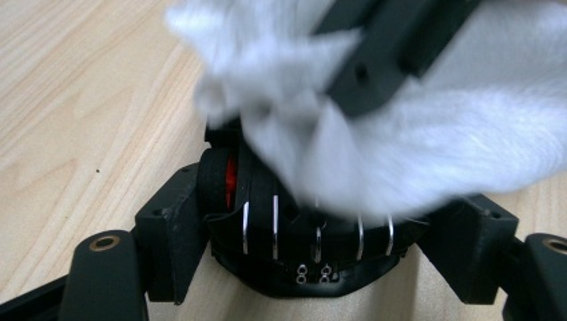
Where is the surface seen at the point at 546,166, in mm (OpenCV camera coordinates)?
(66, 1, 72)

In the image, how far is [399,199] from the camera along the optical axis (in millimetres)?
70

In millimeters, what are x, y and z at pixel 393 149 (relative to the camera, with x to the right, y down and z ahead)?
(26, -3, 69)

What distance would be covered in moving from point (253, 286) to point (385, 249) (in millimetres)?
44

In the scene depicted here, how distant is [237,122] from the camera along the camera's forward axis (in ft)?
0.27

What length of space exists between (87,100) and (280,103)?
11.3 cm

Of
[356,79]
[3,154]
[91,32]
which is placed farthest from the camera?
[91,32]

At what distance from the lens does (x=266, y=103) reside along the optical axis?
2.81 inches

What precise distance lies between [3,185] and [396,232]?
14.6cm

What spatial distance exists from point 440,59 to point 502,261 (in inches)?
1.80

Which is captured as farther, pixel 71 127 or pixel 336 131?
pixel 71 127

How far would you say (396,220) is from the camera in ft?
0.23

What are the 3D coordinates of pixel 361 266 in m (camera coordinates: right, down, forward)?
(0.021, 0.029, 0.080)

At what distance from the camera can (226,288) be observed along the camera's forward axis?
9.7 cm

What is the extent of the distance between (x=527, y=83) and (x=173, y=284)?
0.09 m

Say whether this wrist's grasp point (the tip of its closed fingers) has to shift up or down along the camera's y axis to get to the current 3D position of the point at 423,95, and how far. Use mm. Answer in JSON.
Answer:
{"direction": "up", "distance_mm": 23}

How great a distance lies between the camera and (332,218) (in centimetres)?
6.9

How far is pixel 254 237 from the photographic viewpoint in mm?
71

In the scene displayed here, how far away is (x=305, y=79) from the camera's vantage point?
0.07 metres

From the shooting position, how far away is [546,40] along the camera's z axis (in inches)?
2.51

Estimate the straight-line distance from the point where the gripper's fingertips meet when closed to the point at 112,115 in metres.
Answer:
0.09

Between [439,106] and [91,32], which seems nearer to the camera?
[439,106]

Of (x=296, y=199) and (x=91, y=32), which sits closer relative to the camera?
(x=296, y=199)

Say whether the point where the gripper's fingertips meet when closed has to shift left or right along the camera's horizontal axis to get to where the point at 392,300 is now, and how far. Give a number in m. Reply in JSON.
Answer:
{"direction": "right", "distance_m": 0.027}

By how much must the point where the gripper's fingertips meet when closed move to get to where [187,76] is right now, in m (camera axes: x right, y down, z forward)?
(-0.056, -0.048, 0.028)

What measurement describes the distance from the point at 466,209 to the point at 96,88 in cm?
15.7

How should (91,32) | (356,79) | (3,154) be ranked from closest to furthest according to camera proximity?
(356,79)
(3,154)
(91,32)
